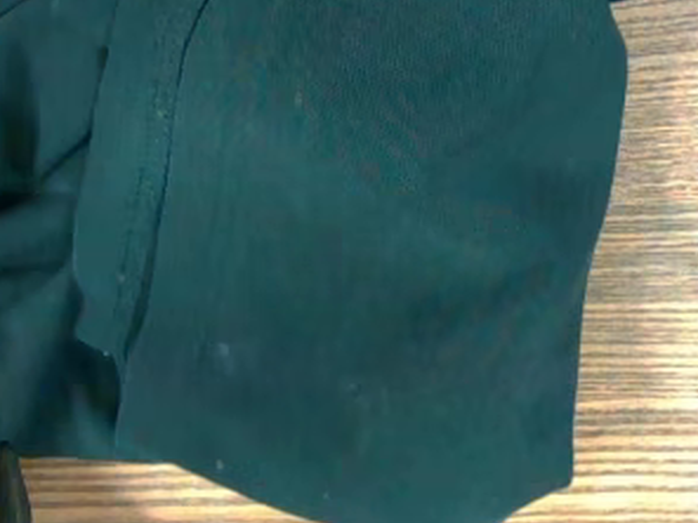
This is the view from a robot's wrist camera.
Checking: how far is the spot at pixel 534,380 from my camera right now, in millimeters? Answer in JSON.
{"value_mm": 181}
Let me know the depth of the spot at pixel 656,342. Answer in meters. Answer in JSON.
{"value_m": 0.207}
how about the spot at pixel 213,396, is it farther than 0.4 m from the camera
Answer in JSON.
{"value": false}
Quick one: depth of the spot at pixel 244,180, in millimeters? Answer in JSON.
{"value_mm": 185}
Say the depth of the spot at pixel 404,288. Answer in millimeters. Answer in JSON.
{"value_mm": 184}
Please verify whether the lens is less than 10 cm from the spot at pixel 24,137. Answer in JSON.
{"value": false}
